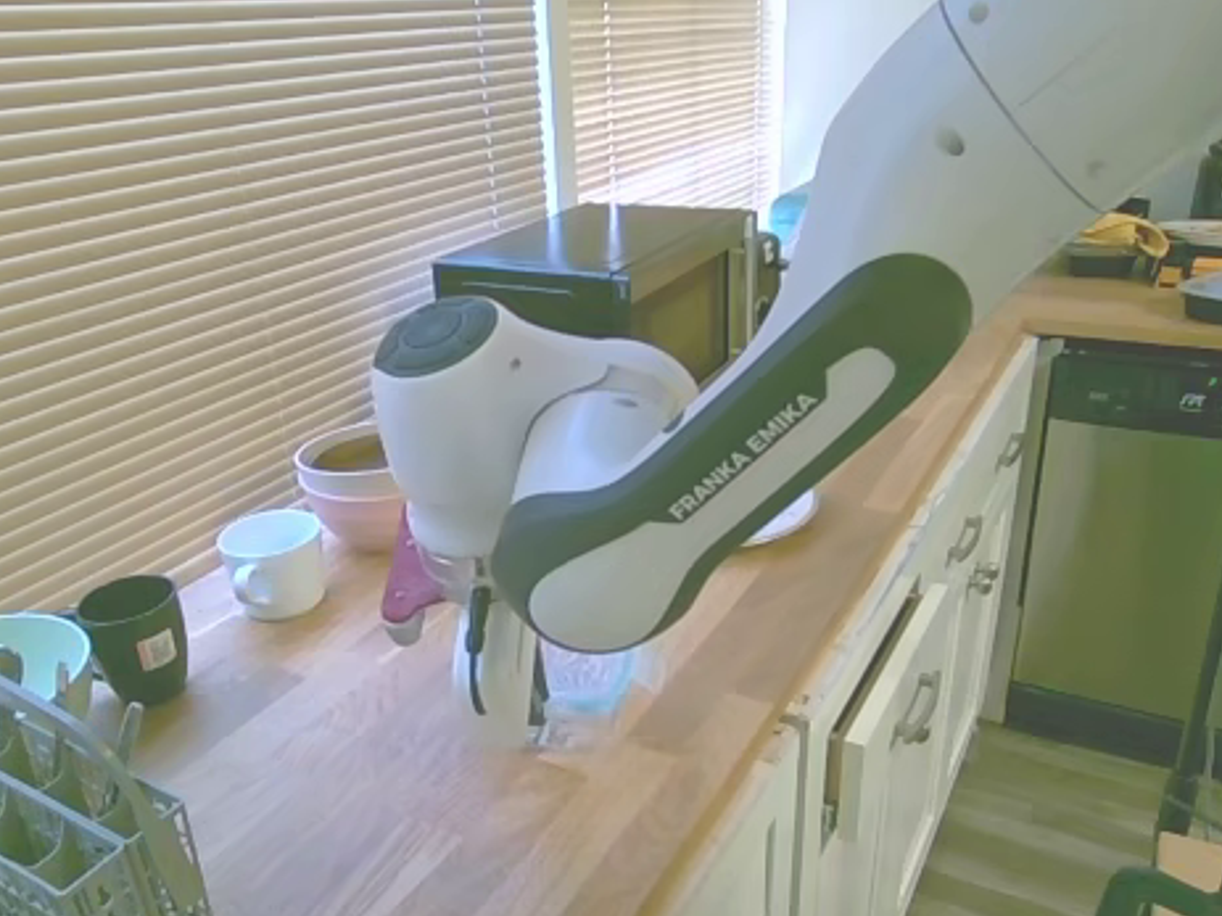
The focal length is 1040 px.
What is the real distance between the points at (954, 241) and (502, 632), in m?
0.338
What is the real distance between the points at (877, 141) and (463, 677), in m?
0.362
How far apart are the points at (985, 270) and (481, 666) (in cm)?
34.2
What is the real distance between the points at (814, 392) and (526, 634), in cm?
31.1
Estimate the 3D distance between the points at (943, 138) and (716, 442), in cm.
14.2
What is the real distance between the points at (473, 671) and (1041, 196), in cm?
36.9
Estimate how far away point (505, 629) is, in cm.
62.1
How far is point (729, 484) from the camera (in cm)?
44.5
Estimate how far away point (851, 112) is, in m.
0.423
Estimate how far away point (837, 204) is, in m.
0.411
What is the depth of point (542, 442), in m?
0.529
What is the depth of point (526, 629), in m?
0.673
